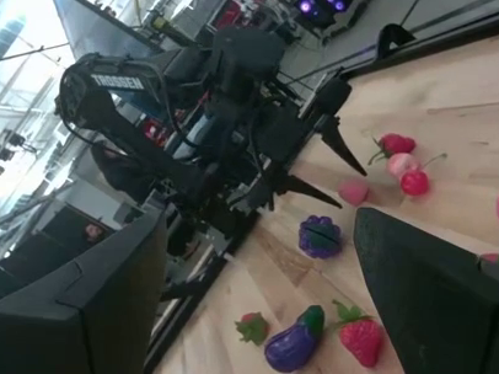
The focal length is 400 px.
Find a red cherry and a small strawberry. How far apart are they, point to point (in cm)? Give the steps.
Red cherry: at (414, 181), depth ~ 37.7 cm
Small strawberry: at (360, 332), depth ~ 31.2 cm
Difference across the image ~ 13.6 cm
Depth difference = 37.7 - 31.2 = 6.5 cm
Distance = sqrt(difference across the image**2 + depth difference**2) = sqrt(13.6**2 + 6.5**2) = 15.1 cm
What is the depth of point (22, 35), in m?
3.688
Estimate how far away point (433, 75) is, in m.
0.501
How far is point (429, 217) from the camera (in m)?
0.357
